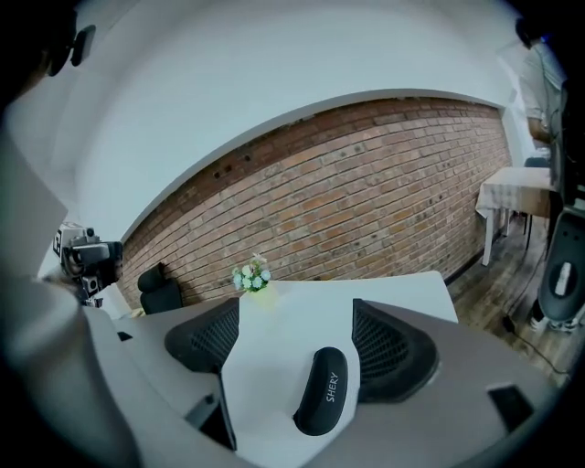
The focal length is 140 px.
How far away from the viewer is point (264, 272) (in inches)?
19.65

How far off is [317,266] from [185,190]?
0.91 meters

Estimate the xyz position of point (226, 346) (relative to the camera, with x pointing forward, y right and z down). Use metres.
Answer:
(0.066, -0.040, 0.068)

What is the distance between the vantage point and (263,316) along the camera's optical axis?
0.46m

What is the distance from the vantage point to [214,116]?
460mm

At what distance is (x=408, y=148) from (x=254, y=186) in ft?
2.89

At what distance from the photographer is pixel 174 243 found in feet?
2.59

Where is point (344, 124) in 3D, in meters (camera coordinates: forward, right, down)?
(0.567, 0.265, -0.557)

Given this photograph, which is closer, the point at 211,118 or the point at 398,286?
the point at 398,286

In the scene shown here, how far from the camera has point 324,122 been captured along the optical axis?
1.872ft

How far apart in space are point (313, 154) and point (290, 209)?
0.977 ft

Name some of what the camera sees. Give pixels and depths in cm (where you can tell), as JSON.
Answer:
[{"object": "white table", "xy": [366, 291], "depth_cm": 38.6}, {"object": "black oblong case", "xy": [323, 390]}, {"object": "brick wall", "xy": [366, 201], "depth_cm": 65.8}]

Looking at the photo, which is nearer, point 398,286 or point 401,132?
point 398,286

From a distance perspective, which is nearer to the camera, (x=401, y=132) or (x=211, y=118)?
(x=211, y=118)

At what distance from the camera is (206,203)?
2.326 ft

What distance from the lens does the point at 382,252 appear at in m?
0.72

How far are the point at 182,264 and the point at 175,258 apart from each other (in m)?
0.08

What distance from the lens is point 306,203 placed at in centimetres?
68.1
